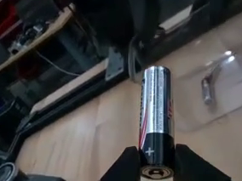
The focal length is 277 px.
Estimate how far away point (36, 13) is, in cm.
306.8
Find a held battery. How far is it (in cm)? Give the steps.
Pixel: (156, 120)
Endpoints: (139, 122), (173, 122)
Apparent size = 173 - 139 = 34 px
Physical size ≈ 1.3 cm
Distance = focal length * physical size / apparent size = 277 * 1.3 / 34 = 10.6 cm
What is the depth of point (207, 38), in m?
0.528
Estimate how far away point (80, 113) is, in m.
0.632
